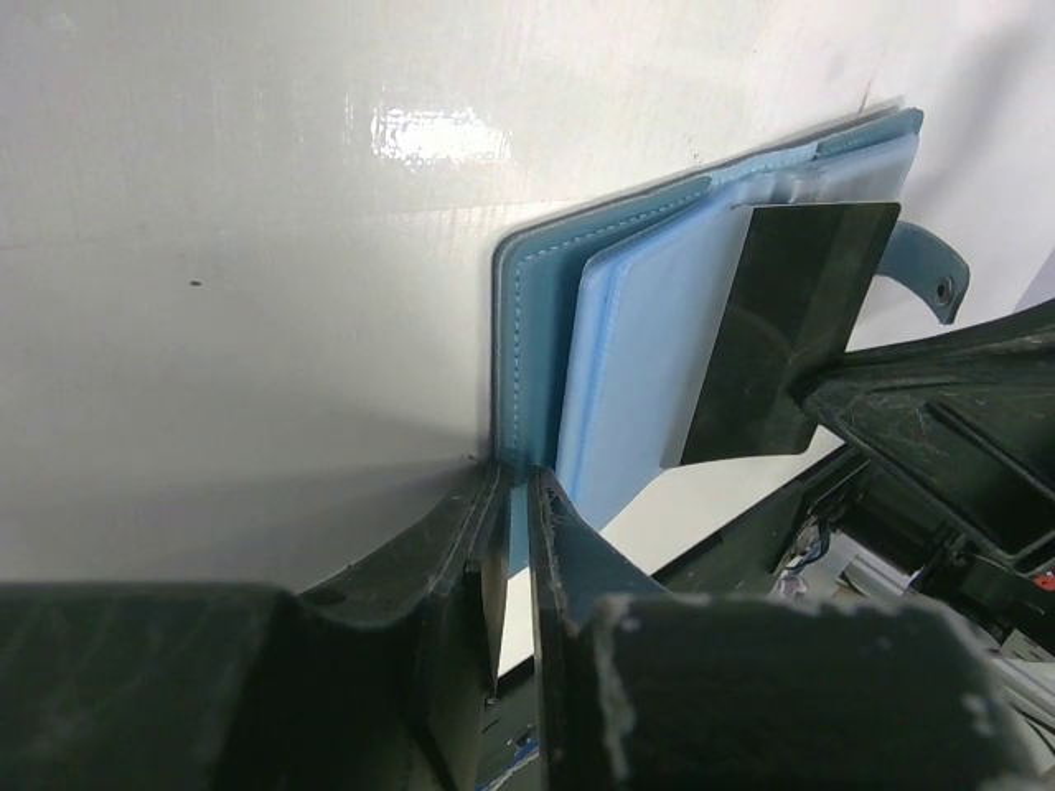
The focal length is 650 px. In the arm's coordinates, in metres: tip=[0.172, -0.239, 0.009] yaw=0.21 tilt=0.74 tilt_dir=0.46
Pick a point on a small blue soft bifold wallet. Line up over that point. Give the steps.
Small blue soft bifold wallet: at (614, 289)
Going straight down, the gripper lands at: (505, 463)
Gap right in the picture: about 0.021 m
Gap up in the picture: about 0.044 m
Picture right, in the arm's axes = (cos(yaw), sin(yaw)) = (cos(0.21), sin(0.21)) = (0.978, 0.208)
Picture up, in the arm's axes = (-sin(yaw), cos(yaw)) = (-0.208, 0.978)
Move = gap right * picture right + gap up * picture up = 0.021 * (0.978, 0.208) + 0.044 * (-0.208, 0.978) = (0.011, 0.047) m
Target = tip + move = (0.172, -0.239) + (0.011, 0.047) = (0.183, -0.192) m
Distance to move = sqrt(0.011^2 + 0.047^2) = 0.048 m
Lined up to begin with (within 0.02 m)? 0.048 >= 0.02, so no
